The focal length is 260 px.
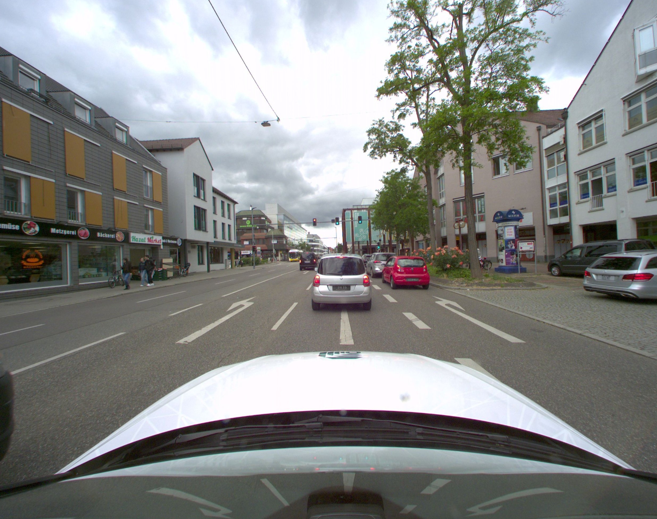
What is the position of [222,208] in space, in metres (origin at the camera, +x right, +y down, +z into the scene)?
(-15.41, -7.30, 37.78)

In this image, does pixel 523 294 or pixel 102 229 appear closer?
pixel 523 294

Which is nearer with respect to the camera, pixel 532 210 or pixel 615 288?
pixel 615 288

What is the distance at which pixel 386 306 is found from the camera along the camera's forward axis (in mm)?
7390

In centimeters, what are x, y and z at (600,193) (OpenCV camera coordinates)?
(2002, -478, 1823)

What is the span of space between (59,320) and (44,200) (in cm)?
912

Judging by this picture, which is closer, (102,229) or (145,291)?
(145,291)

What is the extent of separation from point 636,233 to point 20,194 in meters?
32.3

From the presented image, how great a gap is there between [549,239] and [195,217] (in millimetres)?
33052

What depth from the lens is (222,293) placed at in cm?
1069

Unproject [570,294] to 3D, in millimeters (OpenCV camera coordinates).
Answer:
(8304, 1184, 8582)

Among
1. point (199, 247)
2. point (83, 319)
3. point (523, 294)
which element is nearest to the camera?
point (83, 319)

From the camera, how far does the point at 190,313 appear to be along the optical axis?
7.04 m

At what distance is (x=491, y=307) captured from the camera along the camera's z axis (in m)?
7.19

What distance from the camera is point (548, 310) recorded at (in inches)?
258

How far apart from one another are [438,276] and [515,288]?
4.24 metres

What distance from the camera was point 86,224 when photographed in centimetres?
1448

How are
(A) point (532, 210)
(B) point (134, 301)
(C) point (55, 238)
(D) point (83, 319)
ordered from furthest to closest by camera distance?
(A) point (532, 210)
(C) point (55, 238)
(B) point (134, 301)
(D) point (83, 319)

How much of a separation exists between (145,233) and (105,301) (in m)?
9.41

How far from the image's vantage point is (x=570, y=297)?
26.4 ft

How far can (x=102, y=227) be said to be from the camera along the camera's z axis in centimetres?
1544

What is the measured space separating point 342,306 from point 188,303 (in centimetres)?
518

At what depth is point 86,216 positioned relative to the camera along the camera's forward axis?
47.5 feet
